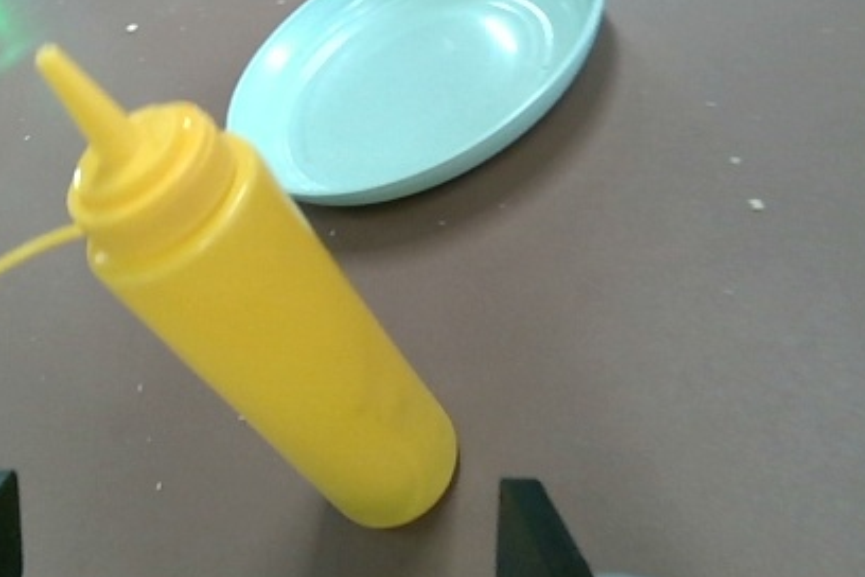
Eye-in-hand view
(1) Find the offset of the mustard bottle at (185, 219) from the fingertip point, expressed in the gripper frame. Roughly is fine.
Solution: About 0.02 meters left, 0.05 meters up and 0.02 meters forward.
(2) How far forward, along the gripper's axis, is the mint-green plate at (427, 56) from the tips of the jaws? Roughly is fine.
Solution: Roughly 0.27 meters.
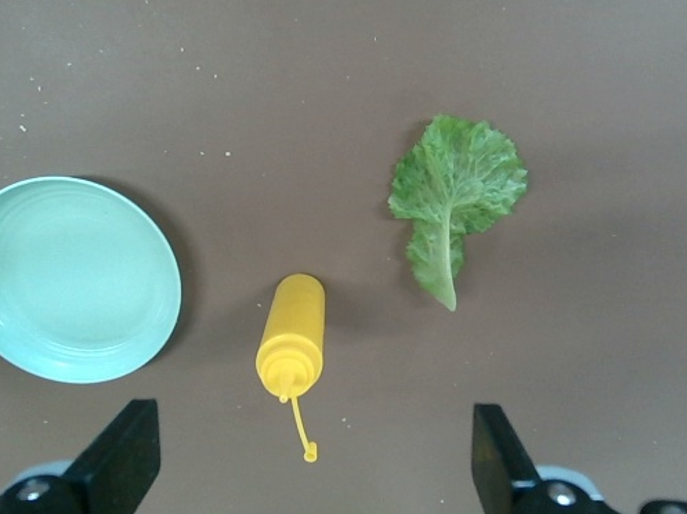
(3) Find the offset of the lettuce leaf at (460, 177) from the fingertip point, expressed in the gripper frame. Roughly is fine.
Solution: About 0.11 meters right, 0.06 meters up and 0.32 meters forward.
(4) How far forward, along the gripper's axis, is the mint-green plate at (68, 277) from the tips of the jaws? Roughly is fine.
Solution: Roughly 0.33 meters.
